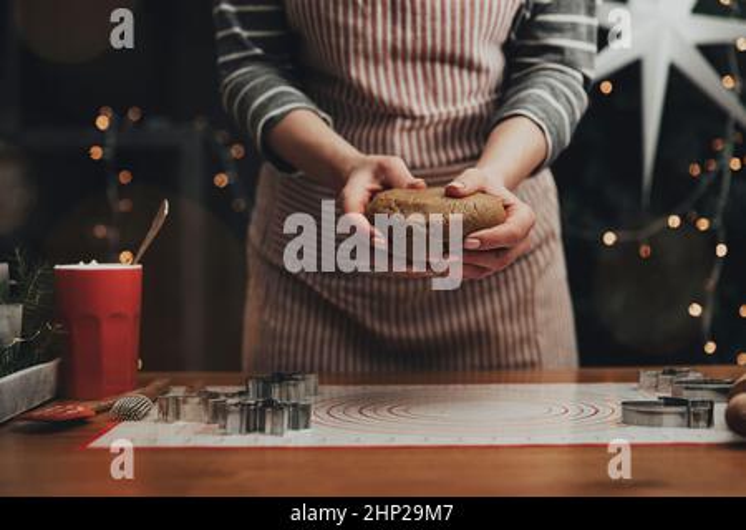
<question>Judging from the image, how far is the metal cookie cutter seen at (668,413) from the ball of dough seen at (440,204)?</question>
<answer>1.0ft</answer>
<question>Is pixel (370,93) in front of the ball of dough seen at (440,204), as seen from the camera?</question>
<answer>no</answer>
<question>Figure out whether the metal cookie cutter seen at (668,413) or pixel (455,133) is nearer the camera.</question>
<answer>the metal cookie cutter seen at (668,413)</answer>
